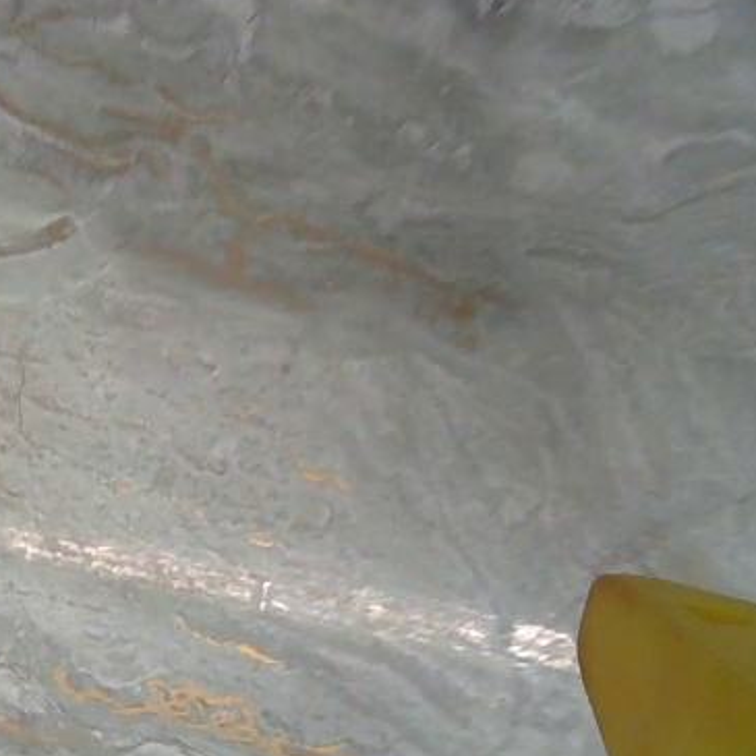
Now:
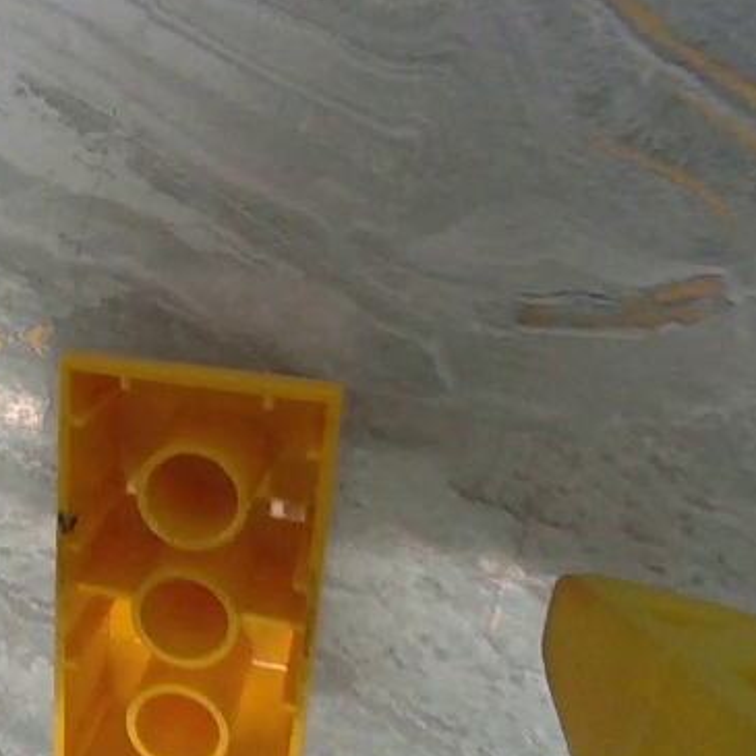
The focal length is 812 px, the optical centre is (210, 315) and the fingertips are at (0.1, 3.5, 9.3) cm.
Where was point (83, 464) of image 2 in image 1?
out of view
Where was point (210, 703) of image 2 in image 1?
out of view
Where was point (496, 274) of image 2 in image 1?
out of view
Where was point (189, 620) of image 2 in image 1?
out of view
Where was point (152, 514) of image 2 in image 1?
out of view
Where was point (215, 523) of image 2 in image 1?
out of view
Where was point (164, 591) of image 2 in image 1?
out of view
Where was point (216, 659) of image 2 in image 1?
out of view
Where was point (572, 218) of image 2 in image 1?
[5, 202]
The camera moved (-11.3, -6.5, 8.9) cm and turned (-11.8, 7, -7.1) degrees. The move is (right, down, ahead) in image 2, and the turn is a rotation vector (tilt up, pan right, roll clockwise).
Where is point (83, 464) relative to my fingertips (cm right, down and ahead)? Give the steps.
In image 1: out of view, so can't triangulate
Estimated depth ≈ 9.6 cm
Right of the camera = (x - centre x) * depth / focal length = (83 - 210) * 9.6 / 812 = -1.5 cm
Down from the camera = (y - centre y) * depth / focal length = (464 - 315) * 9.6 / 812 = 1.8 cm
From the fingertips = (right, down, depth) - fingertips = (-1.5, 1.8, 9.6) - (0.1, 3.5, 9.3) = (-1.6, -1.7, 0.3) cm
Between the fingers? maybe
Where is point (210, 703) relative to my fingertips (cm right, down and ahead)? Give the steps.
In image 1: out of view, so can't triangulate
Estimated depth ≈ 9.8 cm
Right of the camera = (x - centre x) * depth / focal length = (210 - 210) * 9.8 / 812 = 0.0 cm
Down from the camera = (y - centre y) * depth / focal length = (703 - 315) * 9.8 / 812 = 4.7 cm
From the fingertips = (right, down, depth) - fingertips = (0.0, 4.7, 9.8) - (0.1, 3.5, 9.3) = (-0.1, 1.2, 0.5) cm
Between the fingers? maybe
